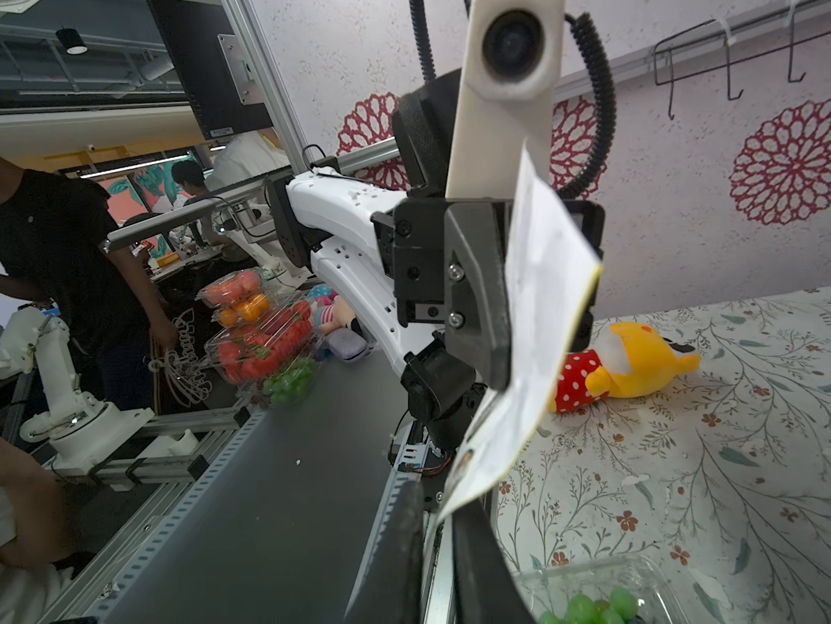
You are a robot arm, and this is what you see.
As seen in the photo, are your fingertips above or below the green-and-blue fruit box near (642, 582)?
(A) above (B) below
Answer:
A
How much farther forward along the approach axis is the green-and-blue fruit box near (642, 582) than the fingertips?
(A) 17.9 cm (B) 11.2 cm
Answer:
B
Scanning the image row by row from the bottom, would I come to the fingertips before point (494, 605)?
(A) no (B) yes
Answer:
A
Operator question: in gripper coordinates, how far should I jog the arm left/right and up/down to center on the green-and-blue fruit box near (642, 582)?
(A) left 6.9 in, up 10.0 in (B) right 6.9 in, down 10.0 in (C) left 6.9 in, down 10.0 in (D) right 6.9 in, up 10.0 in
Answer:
B
